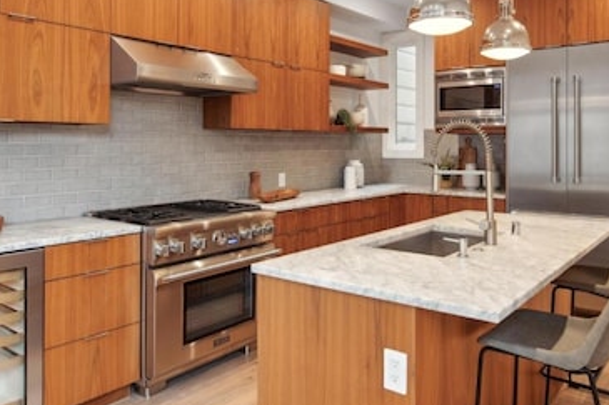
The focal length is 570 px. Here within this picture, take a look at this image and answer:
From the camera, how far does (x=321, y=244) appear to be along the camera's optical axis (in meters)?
4.44

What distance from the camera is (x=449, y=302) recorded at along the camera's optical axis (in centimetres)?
157

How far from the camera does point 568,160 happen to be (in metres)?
4.29

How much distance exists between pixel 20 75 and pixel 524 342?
2.55 meters

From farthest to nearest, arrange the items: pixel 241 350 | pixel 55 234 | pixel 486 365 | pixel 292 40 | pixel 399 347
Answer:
pixel 292 40, pixel 241 350, pixel 55 234, pixel 486 365, pixel 399 347

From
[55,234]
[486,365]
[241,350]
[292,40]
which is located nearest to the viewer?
[486,365]

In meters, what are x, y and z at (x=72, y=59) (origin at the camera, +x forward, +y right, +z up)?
(3.00, -1.21, 0.75)

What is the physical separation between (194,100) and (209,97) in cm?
11

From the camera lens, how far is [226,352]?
3424 mm

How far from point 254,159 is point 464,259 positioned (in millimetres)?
2730

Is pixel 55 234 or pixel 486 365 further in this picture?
pixel 55 234

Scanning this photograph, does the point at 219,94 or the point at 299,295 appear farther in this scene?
the point at 219,94

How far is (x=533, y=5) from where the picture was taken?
4397 mm

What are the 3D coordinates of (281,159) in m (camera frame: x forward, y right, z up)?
(4.92, -0.20, 0.38)

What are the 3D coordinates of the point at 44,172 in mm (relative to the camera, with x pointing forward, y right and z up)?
(3244, -1463, 170)

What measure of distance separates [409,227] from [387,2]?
3307 millimetres

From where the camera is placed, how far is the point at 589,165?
420 centimetres

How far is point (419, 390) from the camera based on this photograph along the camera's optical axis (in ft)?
5.54

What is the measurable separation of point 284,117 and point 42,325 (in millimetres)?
2357

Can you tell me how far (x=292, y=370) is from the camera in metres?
1.97

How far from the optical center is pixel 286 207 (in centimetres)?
402

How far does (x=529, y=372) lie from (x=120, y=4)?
2.89 m

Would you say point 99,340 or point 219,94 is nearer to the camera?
point 99,340
